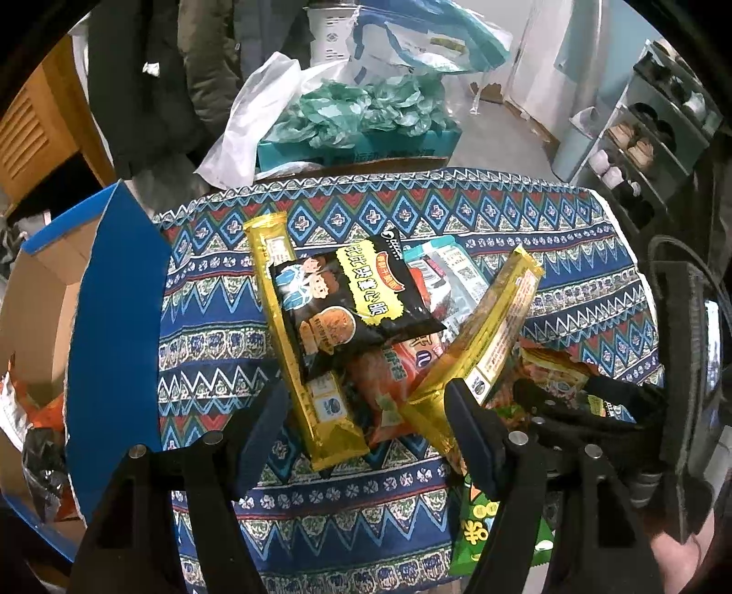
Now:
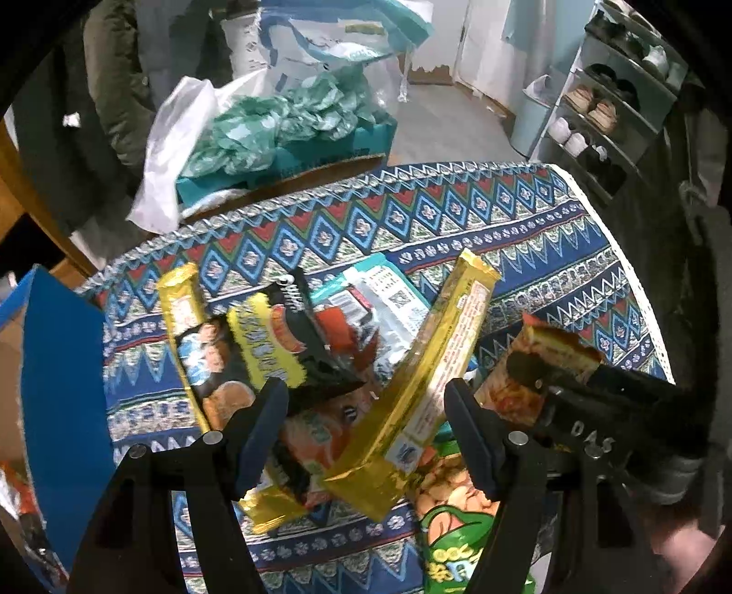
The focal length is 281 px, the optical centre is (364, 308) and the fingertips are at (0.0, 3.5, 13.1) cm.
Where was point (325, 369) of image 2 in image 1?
[414, 311]
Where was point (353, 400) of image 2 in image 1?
[429, 345]
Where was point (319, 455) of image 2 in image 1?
[395, 390]
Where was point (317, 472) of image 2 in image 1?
[388, 408]
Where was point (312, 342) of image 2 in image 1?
[409, 285]
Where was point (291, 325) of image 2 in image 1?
[393, 269]
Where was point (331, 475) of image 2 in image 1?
[413, 400]
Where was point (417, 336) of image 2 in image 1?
[479, 305]
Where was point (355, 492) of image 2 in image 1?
[429, 420]
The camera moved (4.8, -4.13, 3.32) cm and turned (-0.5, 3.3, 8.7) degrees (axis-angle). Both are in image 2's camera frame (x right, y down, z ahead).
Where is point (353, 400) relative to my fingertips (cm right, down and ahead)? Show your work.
Same point in image 1: (429, 345)
Lens distortion: small
Without the rotation = (429, 345) rotated by (0.5, -3.3, -8.7) degrees = (417, 333)
Parallax in y = 333 - 400 = -67 px
Pixels from centre = 333 - 308 = 25 px
Depth = (focal length × move down - pixels from centre × move ahead) / parallax = (281 × (-4.13) - 25 × 3.32) / (-67) = (-1160.53 - 83) / (-67) = -1243.53 / (-67) = 18.6 cm
Right of the camera ≈ -0.7 cm
Down from the camera ≈ 6.3 cm
From the fingertips = (right, down, depth) - fingertips = (-0.7, 6.3, 18.6) - (0.0, 3.5, 13.1) = (-0.7, 2.8, 5.5) cm
If I closed now, would that point be between the fingertips? no
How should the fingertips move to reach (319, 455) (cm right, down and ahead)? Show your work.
Same point in image 1: (395, 390)
Lens distortion: too large to triangulate
Depth ≈ 16.3 cm
Right of the camera ≈ -2.9 cm
Down from the camera ≈ 9.6 cm
From the fingertips = (right, down, depth) - fingertips = (-2.9, 9.6, 16.3) - (0.0, 3.5, 13.1) = (-2.9, 6.1, 3.2) cm
If I closed now, would that point be between the fingertips? no
